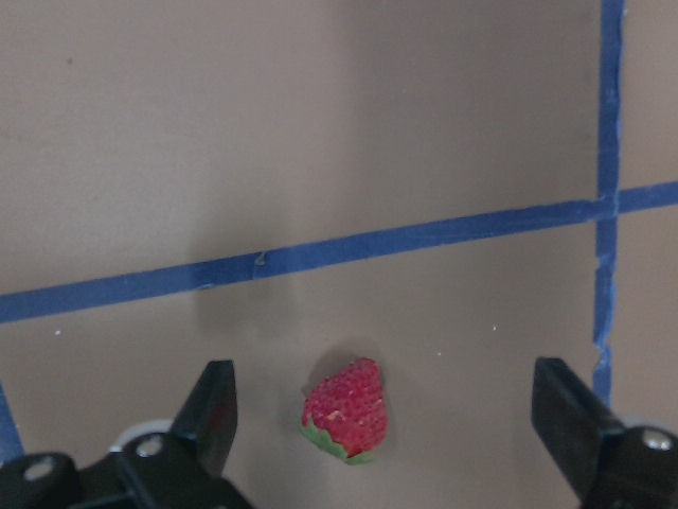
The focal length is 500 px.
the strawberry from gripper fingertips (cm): 2.3
